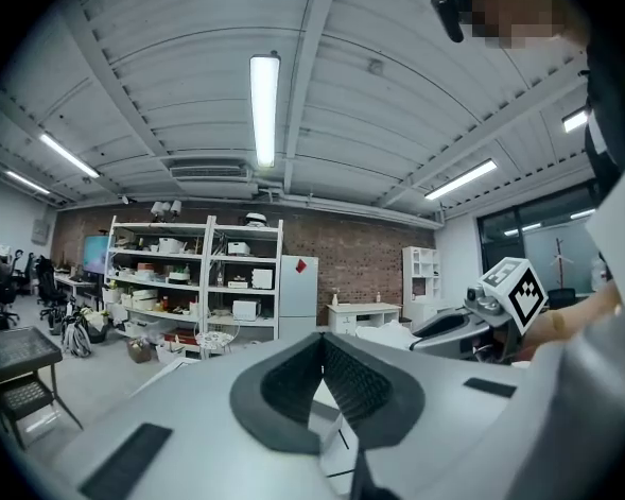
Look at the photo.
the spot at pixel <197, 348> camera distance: 1674 millimeters.
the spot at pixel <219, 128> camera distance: 1514 millimeters.
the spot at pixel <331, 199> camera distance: 3238 millimeters.
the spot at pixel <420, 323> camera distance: 2423 millimeters.
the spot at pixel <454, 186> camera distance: 1716 millimeters.
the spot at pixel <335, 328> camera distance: 2236 millimeters.
